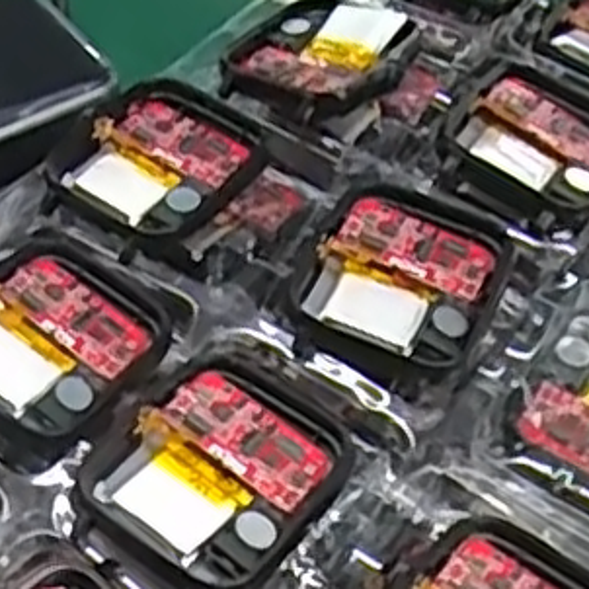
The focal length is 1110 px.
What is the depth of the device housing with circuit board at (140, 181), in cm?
24.2
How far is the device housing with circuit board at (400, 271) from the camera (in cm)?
22.0
